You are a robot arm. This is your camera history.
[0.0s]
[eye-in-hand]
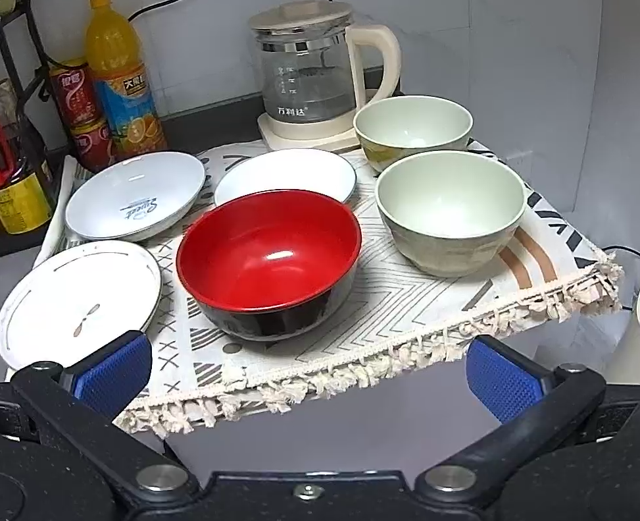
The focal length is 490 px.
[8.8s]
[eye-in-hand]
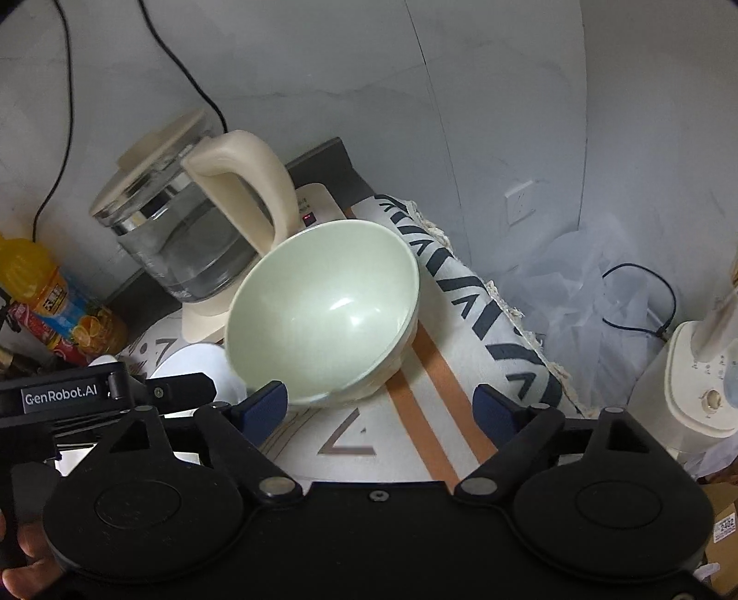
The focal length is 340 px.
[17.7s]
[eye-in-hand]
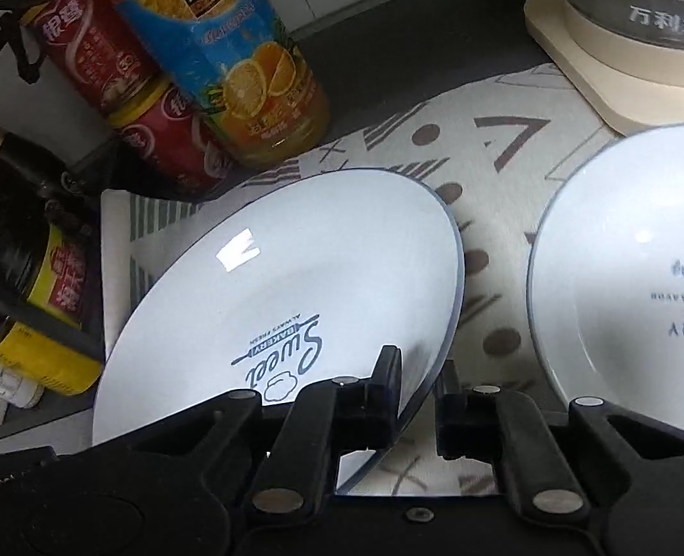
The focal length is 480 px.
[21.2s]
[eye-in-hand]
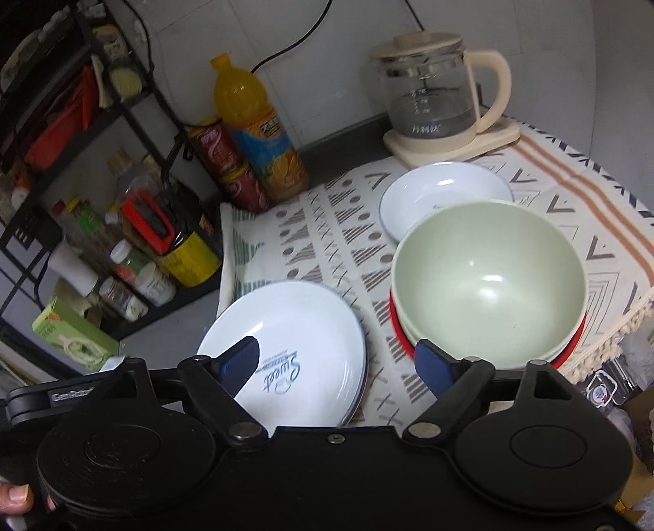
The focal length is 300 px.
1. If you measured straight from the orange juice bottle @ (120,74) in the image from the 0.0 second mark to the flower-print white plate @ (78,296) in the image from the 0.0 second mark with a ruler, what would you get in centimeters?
It comes to 33.4 centimeters.
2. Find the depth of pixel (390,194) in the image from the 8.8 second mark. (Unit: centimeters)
It's roughly 55.9 centimeters from the lens.
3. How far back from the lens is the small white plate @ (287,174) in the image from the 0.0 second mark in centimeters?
64.7 centimeters, roughly.
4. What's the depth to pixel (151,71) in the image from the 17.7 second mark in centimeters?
Approximately 28.3 centimeters.
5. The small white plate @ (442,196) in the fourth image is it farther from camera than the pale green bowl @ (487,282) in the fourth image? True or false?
True.
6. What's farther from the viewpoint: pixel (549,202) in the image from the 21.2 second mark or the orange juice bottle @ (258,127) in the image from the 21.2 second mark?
The farther one is the orange juice bottle @ (258,127) in the image from the 21.2 second mark.
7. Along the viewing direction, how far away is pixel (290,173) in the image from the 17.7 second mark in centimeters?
I'd say 31.4 centimeters.
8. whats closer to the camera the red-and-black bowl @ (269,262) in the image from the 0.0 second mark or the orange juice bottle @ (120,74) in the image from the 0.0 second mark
The red-and-black bowl.
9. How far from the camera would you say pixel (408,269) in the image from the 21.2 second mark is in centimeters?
Maybe 23.9 centimeters.
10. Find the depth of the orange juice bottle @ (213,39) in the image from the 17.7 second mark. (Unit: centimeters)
Close to 23.7 centimeters.
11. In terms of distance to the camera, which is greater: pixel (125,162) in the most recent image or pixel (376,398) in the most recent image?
The more distant is pixel (125,162) in the most recent image.
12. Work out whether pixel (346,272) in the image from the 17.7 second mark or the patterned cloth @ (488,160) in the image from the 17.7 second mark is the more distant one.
The patterned cloth @ (488,160) in the image from the 17.7 second mark is the farther one.
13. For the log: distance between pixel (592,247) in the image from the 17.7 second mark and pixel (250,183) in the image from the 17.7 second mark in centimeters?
I'd say 22.6 centimeters.
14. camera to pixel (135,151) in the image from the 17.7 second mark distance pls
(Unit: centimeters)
32.1 centimeters or so.
